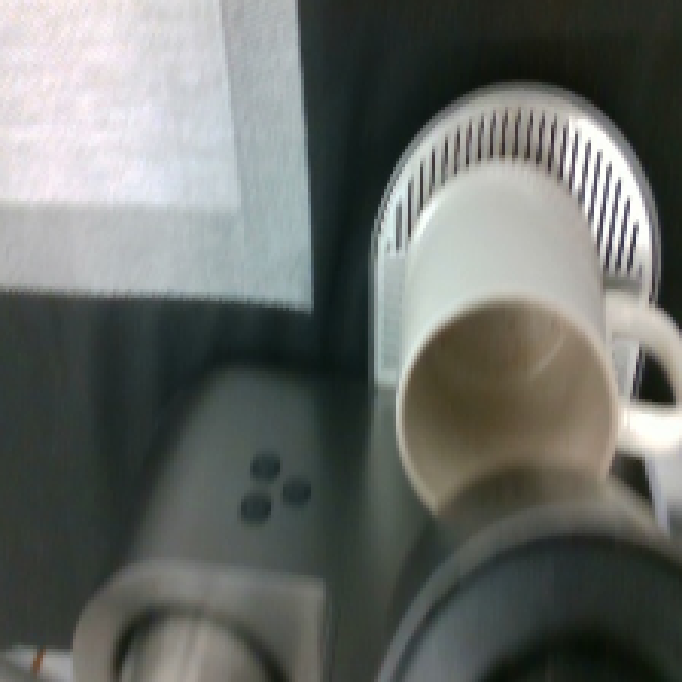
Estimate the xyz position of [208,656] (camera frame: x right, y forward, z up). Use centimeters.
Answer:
(-6.9, 36.2, -10.1)

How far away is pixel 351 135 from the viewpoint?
1.329 feet

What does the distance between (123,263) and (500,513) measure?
0.33m

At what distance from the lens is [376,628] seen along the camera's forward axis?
0.34m

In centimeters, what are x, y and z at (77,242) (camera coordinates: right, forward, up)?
(-16.7, 45.9, 4.1)

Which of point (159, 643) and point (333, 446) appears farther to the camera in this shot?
point (333, 446)

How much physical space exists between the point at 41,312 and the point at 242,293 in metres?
0.14

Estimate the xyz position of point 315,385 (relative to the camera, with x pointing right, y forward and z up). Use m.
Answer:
(-0.022, 0.445, -0.017)

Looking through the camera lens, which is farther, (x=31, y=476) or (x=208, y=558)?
(x=31, y=476)

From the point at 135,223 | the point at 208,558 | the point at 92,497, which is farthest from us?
the point at 92,497

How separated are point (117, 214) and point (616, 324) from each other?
284 mm

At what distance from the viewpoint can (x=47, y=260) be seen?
0.47 m

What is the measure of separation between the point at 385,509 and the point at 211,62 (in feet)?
0.60

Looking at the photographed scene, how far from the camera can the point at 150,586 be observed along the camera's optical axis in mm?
366

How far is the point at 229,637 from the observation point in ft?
1.21

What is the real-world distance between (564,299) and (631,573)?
143 millimetres

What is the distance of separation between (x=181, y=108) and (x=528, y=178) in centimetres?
19.0

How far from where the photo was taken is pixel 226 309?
18.14 inches

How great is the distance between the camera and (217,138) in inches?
16.51

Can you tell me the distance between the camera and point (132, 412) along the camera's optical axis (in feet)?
1.65

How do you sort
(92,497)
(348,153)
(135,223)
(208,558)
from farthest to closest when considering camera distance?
(92,497), (135,223), (348,153), (208,558)

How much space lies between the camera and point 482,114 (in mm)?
368

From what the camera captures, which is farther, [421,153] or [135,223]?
[135,223]
